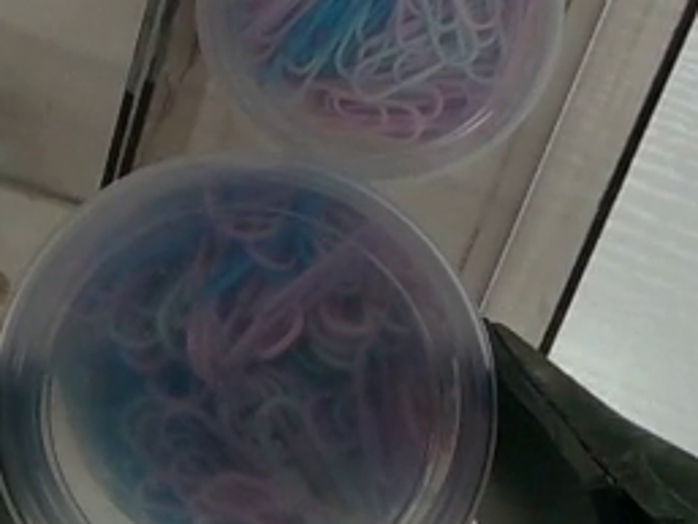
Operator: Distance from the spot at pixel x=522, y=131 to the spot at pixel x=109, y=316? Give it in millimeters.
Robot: 127 mm.
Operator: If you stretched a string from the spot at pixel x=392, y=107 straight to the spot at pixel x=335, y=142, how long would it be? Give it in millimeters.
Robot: 11 mm.
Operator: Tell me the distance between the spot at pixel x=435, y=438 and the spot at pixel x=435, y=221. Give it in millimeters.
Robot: 116 mm.
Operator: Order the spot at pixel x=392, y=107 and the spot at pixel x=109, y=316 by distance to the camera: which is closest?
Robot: The spot at pixel x=109, y=316.
